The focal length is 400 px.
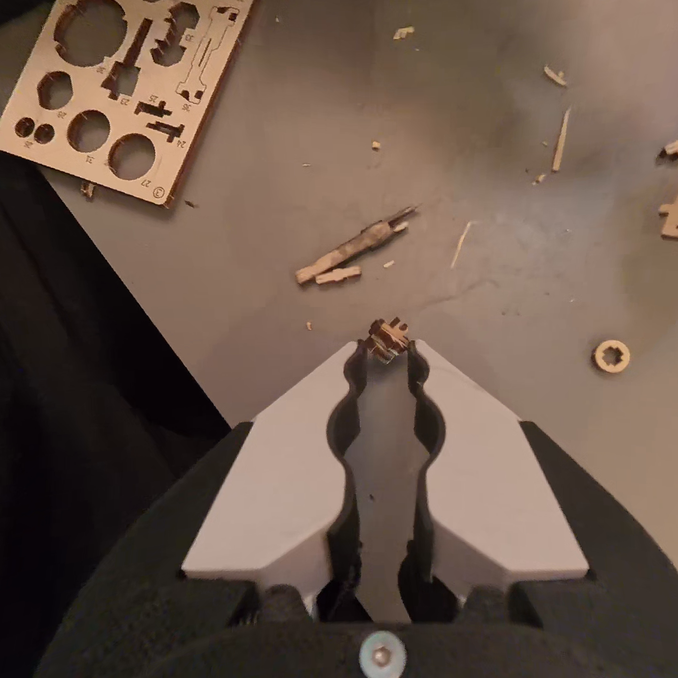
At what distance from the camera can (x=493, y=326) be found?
152 mm

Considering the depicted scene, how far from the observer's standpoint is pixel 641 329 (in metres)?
0.139

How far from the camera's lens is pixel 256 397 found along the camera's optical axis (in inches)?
6.66

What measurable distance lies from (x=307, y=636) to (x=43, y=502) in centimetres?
17.4

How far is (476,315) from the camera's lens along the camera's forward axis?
15.4 centimetres

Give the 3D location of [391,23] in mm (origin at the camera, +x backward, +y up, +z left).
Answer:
(-186, 134, -25)

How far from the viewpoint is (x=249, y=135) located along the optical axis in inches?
7.55

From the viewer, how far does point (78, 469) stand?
177 millimetres

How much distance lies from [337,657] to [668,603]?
0.161ft

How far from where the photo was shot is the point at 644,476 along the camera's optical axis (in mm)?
128

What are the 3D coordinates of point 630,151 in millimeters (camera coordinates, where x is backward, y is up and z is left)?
(-152, 73, -116)

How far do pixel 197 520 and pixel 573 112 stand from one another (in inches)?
7.63

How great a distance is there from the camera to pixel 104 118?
0.684ft

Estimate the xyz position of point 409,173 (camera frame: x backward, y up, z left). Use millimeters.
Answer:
(-172, 67, -31)

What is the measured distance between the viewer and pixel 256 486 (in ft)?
0.253

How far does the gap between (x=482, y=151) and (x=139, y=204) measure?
0.151 metres
